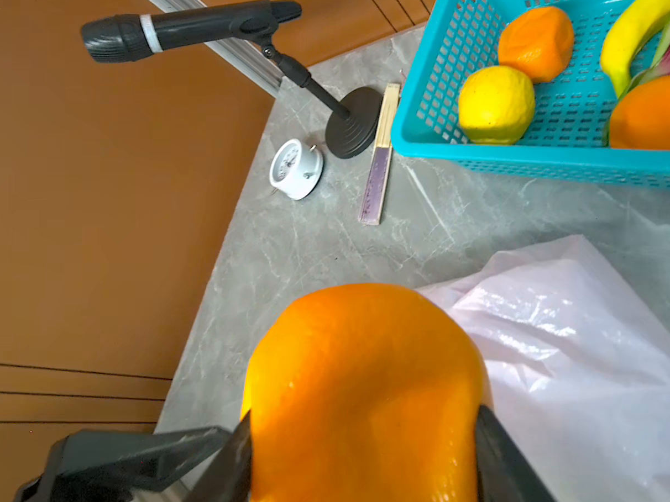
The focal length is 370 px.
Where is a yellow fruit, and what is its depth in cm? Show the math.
Position in the image: (495, 102)
Endpoints: (458, 105), (534, 105)
Size in pixels = 534 - 458 = 76 px
Actual size ~ 7.1 cm
Distance from the camera = focal length * actual size / size in pixels = 370 * 7.1 / 76 = 34.6 cm
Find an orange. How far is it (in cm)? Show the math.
Position in the image: (366, 390)
Endpoints: (250, 419), (475, 419)
Size in pixels = 475 - 250 = 225 px
Actual size ~ 5.0 cm
Distance from the camera = focal length * actual size / size in pixels = 370 * 5.0 / 225 = 8.2 cm
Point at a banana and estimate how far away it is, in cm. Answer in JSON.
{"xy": [646, 14], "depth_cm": 33.1}
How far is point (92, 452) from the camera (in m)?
0.196
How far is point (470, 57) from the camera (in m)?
0.423
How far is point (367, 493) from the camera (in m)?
0.076
